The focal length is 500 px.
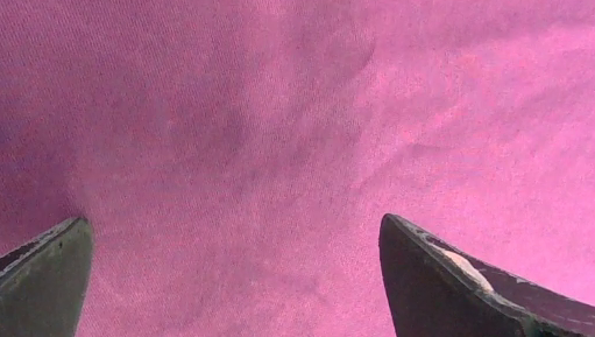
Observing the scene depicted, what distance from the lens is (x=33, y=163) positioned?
0.14 metres

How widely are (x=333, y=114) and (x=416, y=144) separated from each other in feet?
0.14

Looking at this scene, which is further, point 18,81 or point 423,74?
point 423,74

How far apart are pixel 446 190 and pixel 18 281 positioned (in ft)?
0.55

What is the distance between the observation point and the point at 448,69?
0.20 metres

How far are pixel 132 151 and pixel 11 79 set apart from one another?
1.53 inches

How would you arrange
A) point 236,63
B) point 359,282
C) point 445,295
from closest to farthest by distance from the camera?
1. point 445,295
2. point 236,63
3. point 359,282

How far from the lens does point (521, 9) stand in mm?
207

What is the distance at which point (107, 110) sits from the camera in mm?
141

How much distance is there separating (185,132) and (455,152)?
0.11 meters

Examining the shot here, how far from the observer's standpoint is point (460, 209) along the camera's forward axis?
0.22 metres

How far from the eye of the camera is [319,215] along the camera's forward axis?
0.619 ft

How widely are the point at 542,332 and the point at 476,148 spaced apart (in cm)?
15.2

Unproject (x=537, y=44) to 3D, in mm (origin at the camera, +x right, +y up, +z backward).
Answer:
(97, 51, -217)

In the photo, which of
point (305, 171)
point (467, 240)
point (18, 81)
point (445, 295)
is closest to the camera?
point (445, 295)

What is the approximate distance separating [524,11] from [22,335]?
206 millimetres

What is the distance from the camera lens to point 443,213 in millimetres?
219

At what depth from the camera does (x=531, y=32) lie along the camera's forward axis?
213 mm

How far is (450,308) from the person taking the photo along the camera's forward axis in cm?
10.4

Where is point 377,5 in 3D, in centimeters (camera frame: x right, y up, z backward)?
(2.7, 5.6, -17.5)

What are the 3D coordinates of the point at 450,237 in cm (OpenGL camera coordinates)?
(6.5, -3.0, -22.6)

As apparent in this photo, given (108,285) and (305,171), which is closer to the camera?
(108,285)

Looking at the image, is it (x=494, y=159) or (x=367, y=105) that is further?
(x=494, y=159)
